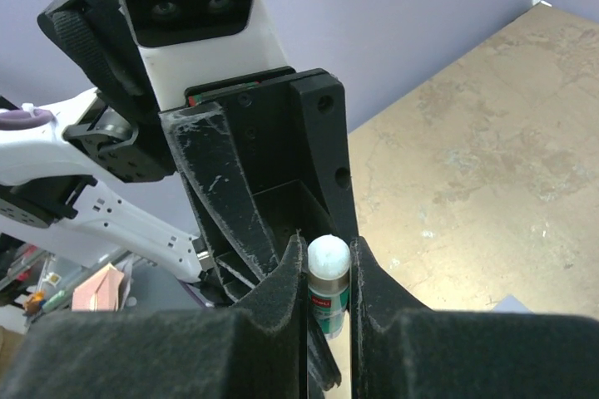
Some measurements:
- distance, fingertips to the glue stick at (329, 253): 1.7 cm
